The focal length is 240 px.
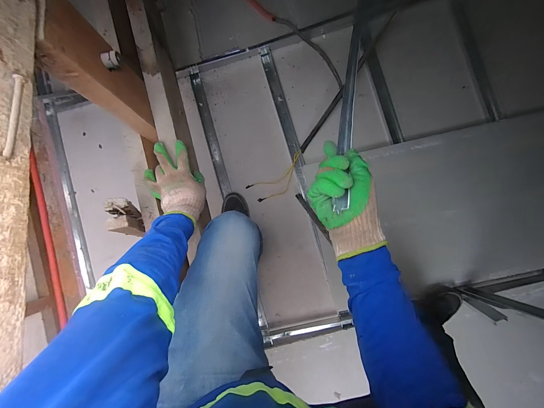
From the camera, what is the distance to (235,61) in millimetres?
1052

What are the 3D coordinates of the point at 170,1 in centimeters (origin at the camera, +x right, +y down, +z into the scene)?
(-41.0, -82.1, 95.7)

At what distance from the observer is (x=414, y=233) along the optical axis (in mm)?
957

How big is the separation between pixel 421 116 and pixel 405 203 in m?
0.405

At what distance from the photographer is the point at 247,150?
102.4cm

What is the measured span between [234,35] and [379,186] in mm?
918

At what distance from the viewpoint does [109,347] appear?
0.575 feet

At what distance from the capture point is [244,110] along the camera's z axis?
1.042 m

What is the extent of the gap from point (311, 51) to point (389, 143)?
519mm

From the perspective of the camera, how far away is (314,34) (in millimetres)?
1057

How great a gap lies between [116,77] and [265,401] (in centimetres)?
58.2

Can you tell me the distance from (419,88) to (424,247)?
2.393ft

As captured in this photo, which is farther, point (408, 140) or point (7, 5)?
point (408, 140)

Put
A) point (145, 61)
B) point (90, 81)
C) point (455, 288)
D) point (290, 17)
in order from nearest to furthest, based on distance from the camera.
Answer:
1. point (90, 81)
2. point (145, 61)
3. point (455, 288)
4. point (290, 17)

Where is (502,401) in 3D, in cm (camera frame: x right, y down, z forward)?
(92.2, 79.1, 94.3)

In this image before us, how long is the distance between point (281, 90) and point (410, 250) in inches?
34.40

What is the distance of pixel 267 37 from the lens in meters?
1.019

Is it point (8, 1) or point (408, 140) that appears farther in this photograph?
point (408, 140)

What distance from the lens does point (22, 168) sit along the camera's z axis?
219 millimetres

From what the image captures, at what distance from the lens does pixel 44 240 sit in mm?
942

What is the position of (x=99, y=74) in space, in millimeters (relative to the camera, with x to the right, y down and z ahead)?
(-282, -212, 385)

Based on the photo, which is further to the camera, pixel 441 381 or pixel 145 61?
pixel 145 61

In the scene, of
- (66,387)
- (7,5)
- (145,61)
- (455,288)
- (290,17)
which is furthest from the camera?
(290,17)
